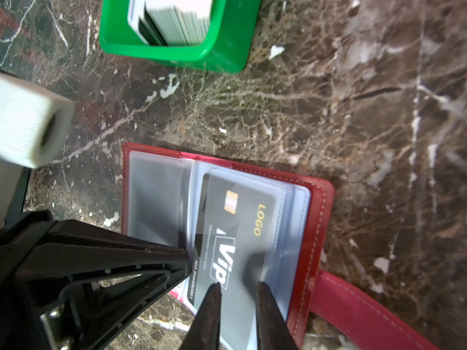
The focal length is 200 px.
sideways offset the red card holder located at column 321, row 188 vs gripper
Reply in plain English.
To be in line with the red card holder located at column 321, row 188, the fingertips should slide 0.042 m to the right.
Is 0.2 m more than the distance from the fingertips to the green tray located at column 222, row 54? (Y/N)
Y.
Give me the in-plane correction for aiming the gripper at the dark grey VIP card located at column 235, row 227. Reply in plain English.
Getting the TCP in line with the dark grey VIP card located at column 235, row 227 takes 0.001 m to the right and 0.019 m up.
Report the red card holder located at column 321, row 188's offset above or below the gripper's aim line in the tool frame. Reply in plain English.
Seen from the wrist camera, the red card holder located at column 321, row 188 sits off the gripper axis vertically, at 0.042 m up.
